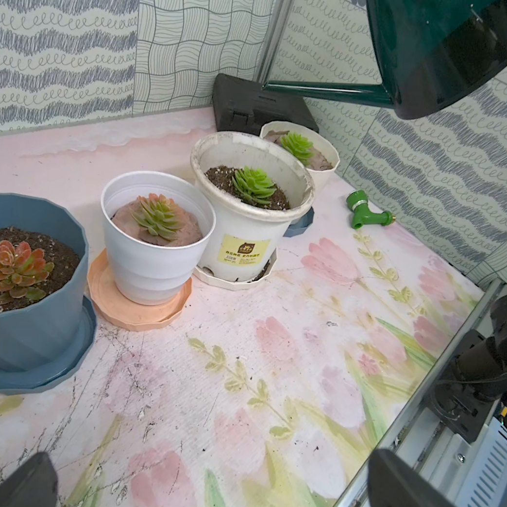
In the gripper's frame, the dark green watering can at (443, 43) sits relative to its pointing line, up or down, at 0.144 m up.
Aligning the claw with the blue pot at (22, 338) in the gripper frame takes 0.160 m left and 0.076 m down.
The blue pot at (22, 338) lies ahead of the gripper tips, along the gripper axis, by 0.165 m.
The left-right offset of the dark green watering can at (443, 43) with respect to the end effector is 0.243 m right.
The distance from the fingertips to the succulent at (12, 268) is 0.273 m.
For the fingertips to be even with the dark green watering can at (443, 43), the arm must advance 0.349 m.
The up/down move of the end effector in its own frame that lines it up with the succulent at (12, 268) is 0.032 m down.
